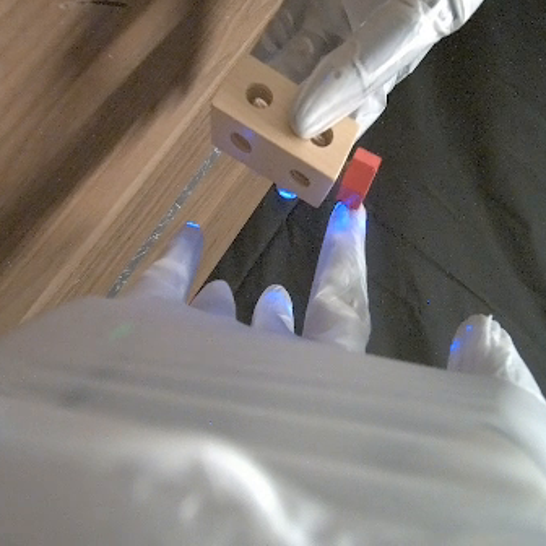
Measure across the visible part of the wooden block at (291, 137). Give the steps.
Physical size ≈ 5.7 cm
Edge pixels: (219, 92), (340, 168)
Size in pixels = √((340 − 219)² + (168 − 92)²) = 143 px
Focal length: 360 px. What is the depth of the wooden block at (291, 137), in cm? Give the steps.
Distance = focal length × physical size / size in pixels = 360 × 5.7 / 143 = 14.3 cm
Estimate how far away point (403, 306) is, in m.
0.63
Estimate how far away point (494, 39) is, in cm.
79.2
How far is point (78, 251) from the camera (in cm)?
26.1
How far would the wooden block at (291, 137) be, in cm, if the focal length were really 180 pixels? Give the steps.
Distance = focal length × physical size / size in pixels = 180 × 5.7 / 143 = 7.2 cm
